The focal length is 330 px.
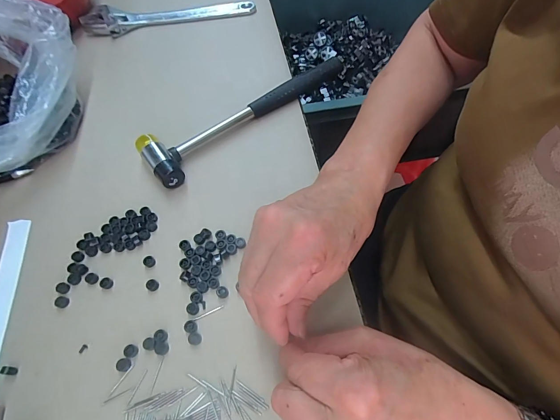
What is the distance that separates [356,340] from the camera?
20.4 cm

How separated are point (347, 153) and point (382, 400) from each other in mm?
170

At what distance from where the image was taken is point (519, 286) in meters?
0.194

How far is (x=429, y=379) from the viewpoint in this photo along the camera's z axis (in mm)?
181

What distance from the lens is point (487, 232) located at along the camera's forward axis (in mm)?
209

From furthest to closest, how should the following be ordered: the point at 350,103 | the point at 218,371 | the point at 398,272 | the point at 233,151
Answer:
the point at 350,103
the point at 233,151
the point at 398,272
the point at 218,371

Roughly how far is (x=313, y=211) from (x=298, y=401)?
0.353 feet

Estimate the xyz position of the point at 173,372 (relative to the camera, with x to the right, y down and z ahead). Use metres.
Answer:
(-0.077, 0.119, 0.240)

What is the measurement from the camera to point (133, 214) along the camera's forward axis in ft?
1.026

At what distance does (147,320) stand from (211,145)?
0.586 feet

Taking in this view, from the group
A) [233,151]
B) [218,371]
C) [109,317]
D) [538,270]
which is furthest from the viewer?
[233,151]

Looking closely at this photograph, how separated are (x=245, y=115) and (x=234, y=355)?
24.0 centimetres

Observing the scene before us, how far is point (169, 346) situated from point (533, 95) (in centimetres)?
29.3

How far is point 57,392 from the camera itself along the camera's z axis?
24.1 centimetres

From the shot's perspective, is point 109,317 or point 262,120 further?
point 262,120

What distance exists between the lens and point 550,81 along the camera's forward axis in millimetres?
175

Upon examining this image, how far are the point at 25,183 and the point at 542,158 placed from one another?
446 millimetres

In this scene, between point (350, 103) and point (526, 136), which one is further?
point (350, 103)

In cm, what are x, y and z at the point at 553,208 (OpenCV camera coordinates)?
(15.2, -0.1, 17.2)

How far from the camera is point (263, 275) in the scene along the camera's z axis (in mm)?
190

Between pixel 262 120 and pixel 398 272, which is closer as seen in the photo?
pixel 398 272

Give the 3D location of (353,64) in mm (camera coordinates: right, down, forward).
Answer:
(135, -263, 592)

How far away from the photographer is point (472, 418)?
177 mm
